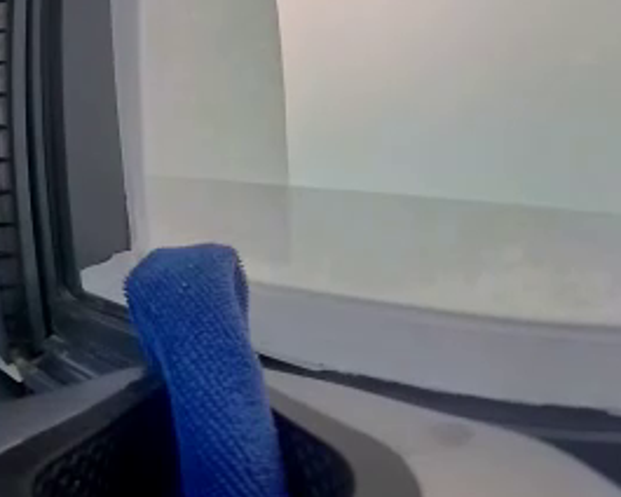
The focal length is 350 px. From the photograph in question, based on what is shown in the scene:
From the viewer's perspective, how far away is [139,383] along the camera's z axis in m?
0.085

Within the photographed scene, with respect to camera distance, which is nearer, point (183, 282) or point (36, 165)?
point (183, 282)

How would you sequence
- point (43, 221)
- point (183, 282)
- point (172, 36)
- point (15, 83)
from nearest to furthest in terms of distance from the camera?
point (183, 282) < point (15, 83) < point (43, 221) < point (172, 36)

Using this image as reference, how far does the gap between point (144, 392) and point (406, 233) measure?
0.111 metres

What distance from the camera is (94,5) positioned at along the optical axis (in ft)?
0.406

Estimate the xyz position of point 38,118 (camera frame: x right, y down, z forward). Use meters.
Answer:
(-0.116, -0.056, 0.116)

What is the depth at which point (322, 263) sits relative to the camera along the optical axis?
15.8 centimetres

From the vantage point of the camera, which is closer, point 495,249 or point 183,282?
point 183,282

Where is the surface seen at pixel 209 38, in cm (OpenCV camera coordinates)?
(-4.3, -9.9, 14.4)

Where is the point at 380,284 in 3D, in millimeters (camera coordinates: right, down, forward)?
(29, 15, 153)

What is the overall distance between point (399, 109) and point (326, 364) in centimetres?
9.6

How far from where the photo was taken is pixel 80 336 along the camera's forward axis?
13.5 cm

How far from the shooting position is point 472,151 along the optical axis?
5.14 inches

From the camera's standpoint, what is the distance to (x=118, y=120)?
0.154 metres

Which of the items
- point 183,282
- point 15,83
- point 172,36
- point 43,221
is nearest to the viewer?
point 183,282

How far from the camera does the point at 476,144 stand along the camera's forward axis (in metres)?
0.130

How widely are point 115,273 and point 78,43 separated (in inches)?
4.53

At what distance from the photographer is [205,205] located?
0.167 meters

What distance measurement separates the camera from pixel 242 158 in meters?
0.156

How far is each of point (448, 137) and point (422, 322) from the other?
0.069m

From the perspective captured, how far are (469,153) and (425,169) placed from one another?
18 mm

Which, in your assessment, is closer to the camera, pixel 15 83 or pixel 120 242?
pixel 15 83

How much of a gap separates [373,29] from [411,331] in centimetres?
11.5
